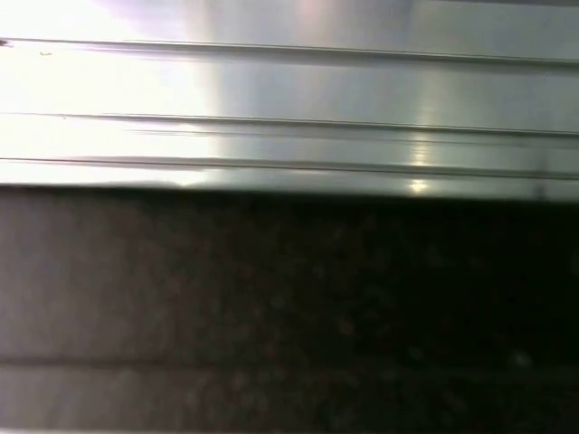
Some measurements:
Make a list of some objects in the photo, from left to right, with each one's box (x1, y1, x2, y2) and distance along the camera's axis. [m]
- silver metal panel: [0, 0, 579, 60], 0.191 m
- silver metal panel: [0, 48, 579, 132], 0.194 m

